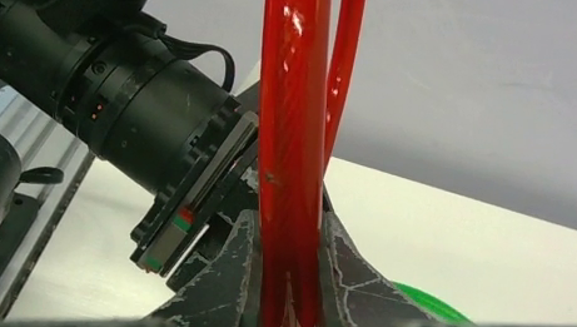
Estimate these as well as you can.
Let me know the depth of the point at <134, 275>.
Estimated at 0.44m.
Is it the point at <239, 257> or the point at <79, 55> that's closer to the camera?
Pretty sure it's the point at <239, 257>.
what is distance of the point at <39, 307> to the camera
About 0.40m.
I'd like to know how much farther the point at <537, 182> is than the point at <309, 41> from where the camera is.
The point at <537, 182> sits 0.57m further back.
